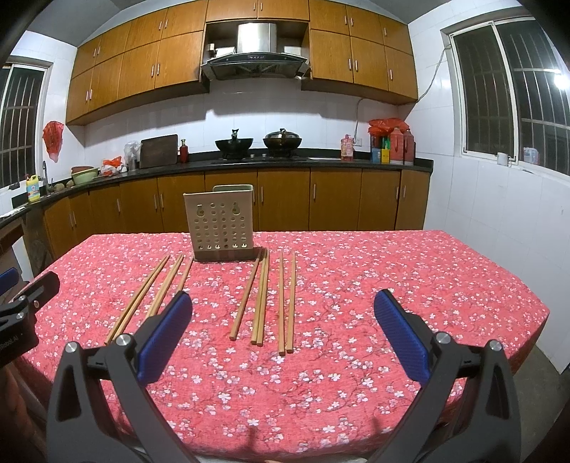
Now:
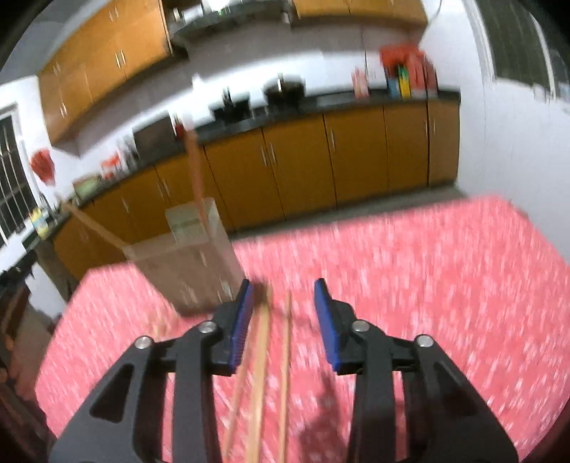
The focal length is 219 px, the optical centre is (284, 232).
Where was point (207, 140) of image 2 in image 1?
[208, 167]
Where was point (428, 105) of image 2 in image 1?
[402, 172]
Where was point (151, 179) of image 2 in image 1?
[150, 188]
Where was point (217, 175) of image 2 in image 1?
hidden
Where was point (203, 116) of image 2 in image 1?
[208, 145]
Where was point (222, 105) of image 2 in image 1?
[228, 140]
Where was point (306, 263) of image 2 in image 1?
[292, 242]
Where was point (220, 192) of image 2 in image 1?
hidden
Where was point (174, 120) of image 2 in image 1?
[180, 141]
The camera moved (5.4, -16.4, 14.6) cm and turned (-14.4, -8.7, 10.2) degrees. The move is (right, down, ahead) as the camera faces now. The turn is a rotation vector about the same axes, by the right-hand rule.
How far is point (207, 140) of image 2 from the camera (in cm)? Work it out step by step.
Match in image 1: (208, 167)
Lens distortion: too large to triangulate
Depth by eye ≈ 119.9 cm
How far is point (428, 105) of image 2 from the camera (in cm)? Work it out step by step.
Match in image 1: (402, 172)
Lens distortion: too large to triangulate
Depth by eye ≈ 110.5 cm
